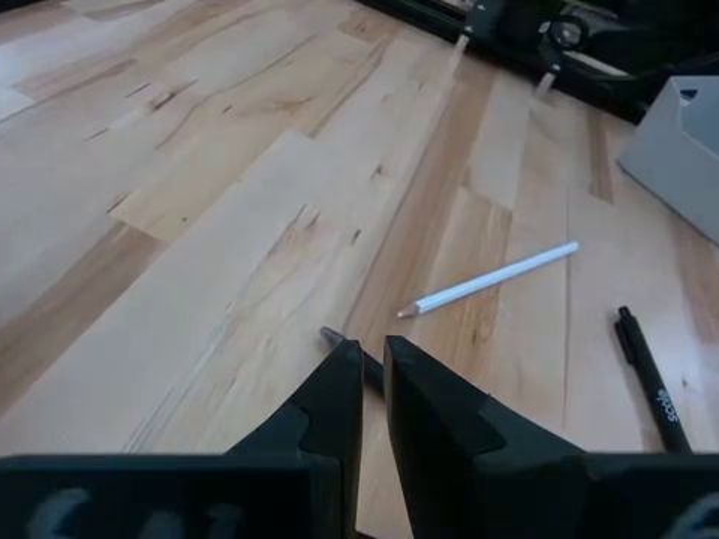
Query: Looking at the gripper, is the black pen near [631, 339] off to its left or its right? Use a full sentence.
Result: Relative to the gripper, the black pen near [631, 339] is on the right.
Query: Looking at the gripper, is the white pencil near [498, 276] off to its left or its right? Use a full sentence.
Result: Relative to the gripper, the white pencil near [498, 276] is on the right.
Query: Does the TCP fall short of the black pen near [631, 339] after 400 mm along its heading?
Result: no
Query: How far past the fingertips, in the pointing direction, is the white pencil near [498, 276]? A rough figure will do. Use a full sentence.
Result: The remaining forward travel before the fingers are even with the white pencil near [498, 276] is 19 cm.
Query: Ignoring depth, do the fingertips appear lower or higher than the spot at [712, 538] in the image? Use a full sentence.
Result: In the image, the fingertips appear higher than the spot at [712, 538].
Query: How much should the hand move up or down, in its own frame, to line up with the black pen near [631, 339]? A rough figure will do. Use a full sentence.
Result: The gripper's vertical error to the black pen near [631, 339], expressed in its own frame, is 8 cm down.
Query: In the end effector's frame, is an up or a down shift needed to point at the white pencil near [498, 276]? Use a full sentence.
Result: For pointing at the white pencil near [498, 276], the required vertical shift in the end effector's frame is down.
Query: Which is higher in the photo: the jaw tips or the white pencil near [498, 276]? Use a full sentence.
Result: The white pencil near [498, 276] is higher in the photo.
